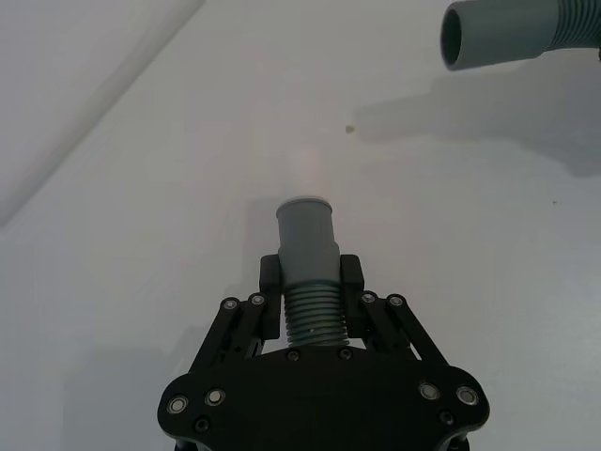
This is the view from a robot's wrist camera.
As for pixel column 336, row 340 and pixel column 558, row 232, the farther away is pixel column 558, row 232.
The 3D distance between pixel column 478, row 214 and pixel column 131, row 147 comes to 0.228 m.
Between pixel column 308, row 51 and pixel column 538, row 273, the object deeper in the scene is pixel column 308, row 51.
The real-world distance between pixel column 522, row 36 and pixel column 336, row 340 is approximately 0.138 m.
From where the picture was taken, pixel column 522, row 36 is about 0.142 m away.
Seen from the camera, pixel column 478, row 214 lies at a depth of 0.197 m.
